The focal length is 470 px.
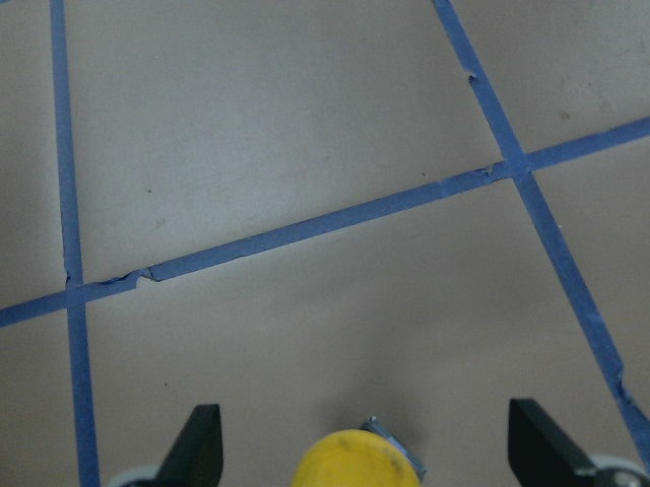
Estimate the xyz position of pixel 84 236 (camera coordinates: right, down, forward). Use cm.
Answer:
(-13.5, -0.4, 26.4)

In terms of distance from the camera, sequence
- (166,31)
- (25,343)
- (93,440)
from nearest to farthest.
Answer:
(93,440), (25,343), (166,31)

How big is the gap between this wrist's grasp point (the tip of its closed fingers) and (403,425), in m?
0.06

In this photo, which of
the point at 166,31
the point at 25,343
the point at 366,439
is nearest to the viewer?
the point at 366,439

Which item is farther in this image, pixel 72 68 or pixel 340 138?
pixel 72 68

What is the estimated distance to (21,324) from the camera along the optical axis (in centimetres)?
25.2

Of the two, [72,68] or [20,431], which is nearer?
[20,431]

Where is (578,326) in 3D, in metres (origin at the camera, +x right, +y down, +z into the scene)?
(0.112, 0.037, 0.211)

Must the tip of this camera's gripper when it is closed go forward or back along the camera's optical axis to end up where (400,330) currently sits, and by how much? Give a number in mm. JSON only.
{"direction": "forward", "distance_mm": 62}

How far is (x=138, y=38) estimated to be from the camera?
0.31 m

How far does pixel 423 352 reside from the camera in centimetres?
21.7

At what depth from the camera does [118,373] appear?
23.5cm

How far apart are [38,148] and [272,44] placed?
158mm

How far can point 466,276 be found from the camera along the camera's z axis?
22.5 cm

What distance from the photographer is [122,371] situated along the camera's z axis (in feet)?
0.77

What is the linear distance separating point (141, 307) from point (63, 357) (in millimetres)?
47

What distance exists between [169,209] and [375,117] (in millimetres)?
125

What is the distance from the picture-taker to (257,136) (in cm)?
26.9

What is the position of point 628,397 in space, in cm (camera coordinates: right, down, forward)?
(12.8, 6.5, 19.9)

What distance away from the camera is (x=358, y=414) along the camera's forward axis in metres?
0.21

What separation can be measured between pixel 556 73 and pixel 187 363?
0.804 feet

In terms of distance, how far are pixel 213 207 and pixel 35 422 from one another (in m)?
0.14

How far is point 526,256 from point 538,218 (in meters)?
0.02

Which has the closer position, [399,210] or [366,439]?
[366,439]

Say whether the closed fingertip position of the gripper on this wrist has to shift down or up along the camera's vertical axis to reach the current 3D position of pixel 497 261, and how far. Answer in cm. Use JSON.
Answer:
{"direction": "up", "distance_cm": 4.9}

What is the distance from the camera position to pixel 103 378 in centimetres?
23.5

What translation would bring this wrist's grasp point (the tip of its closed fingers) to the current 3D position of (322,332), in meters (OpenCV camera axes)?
(-0.014, -0.015, 0.067)
